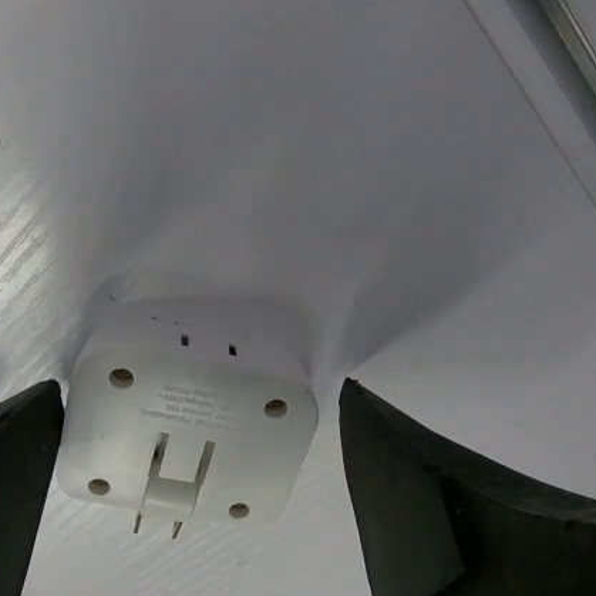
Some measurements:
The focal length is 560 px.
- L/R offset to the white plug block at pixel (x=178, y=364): 4 millimeters to the left
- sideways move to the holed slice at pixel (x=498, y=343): holed slice not visible
